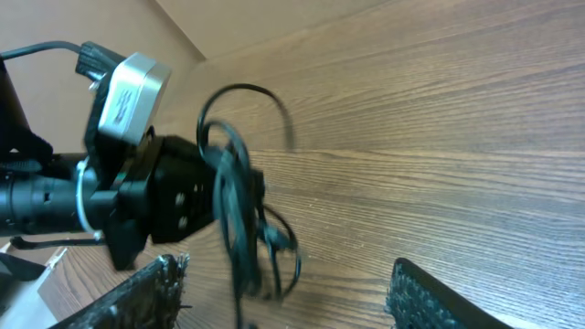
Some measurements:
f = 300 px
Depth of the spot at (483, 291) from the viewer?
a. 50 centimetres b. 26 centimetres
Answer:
b
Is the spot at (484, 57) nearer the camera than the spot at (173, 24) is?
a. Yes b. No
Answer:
a
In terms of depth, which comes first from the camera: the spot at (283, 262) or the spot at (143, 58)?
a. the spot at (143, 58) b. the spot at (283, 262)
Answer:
a
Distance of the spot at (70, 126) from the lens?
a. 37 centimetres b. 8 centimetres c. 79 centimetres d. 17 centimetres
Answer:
c
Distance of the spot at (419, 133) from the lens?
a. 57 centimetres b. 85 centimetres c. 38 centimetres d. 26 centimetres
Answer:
c
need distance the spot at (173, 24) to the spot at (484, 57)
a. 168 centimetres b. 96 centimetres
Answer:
b
